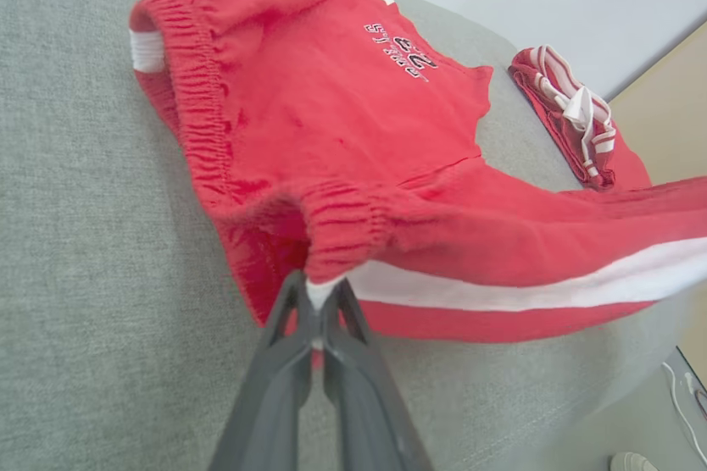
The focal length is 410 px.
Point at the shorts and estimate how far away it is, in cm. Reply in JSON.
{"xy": [352, 144], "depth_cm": 22.0}
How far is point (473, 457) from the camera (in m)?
0.204
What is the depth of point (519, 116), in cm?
41.5
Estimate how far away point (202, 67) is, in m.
0.165
